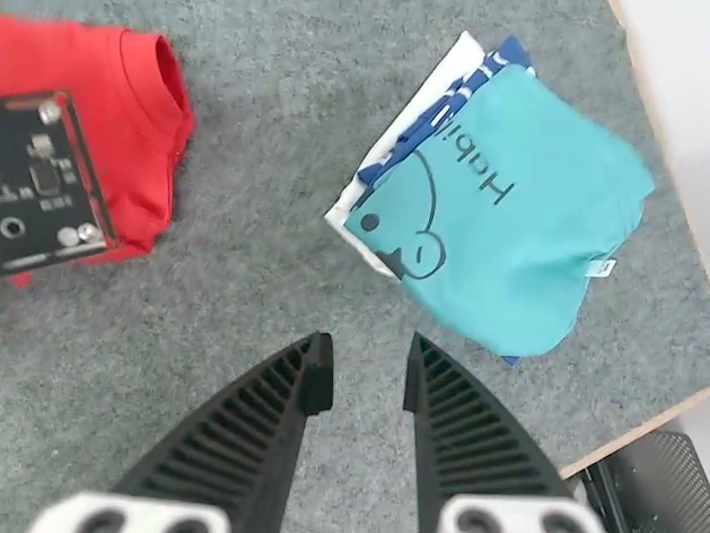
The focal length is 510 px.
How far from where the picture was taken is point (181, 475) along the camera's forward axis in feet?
0.269

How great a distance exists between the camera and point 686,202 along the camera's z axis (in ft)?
1.398

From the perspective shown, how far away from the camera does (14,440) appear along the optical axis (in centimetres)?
26.0

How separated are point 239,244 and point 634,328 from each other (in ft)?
1.002

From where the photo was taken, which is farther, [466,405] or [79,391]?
[79,391]

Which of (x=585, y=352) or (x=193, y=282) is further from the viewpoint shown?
(x=585, y=352)

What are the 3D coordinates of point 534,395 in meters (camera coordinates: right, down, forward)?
(0.127, 0.091, 0.357)

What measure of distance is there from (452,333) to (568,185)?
0.396 feet

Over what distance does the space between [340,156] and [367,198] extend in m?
0.054

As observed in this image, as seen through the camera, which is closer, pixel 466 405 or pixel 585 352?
pixel 466 405

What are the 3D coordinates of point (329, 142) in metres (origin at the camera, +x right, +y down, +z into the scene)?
(-0.017, -0.081, 0.332)

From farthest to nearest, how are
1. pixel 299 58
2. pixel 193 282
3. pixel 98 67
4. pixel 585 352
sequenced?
pixel 585 352, pixel 299 58, pixel 193 282, pixel 98 67

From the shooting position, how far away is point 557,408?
1.186 feet

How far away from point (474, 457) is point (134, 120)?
243 mm

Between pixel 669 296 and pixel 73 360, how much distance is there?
1.395ft

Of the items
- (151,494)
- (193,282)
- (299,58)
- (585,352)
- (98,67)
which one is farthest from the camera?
(585,352)

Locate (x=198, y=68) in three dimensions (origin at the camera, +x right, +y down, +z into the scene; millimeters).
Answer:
(-95, -120, 313)

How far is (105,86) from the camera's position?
0.262 meters

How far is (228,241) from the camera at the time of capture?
0.305 metres

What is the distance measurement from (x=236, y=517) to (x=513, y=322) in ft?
0.797

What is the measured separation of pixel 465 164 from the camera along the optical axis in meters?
0.310

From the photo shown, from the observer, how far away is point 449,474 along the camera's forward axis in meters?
0.089

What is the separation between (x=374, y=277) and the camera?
0.331m
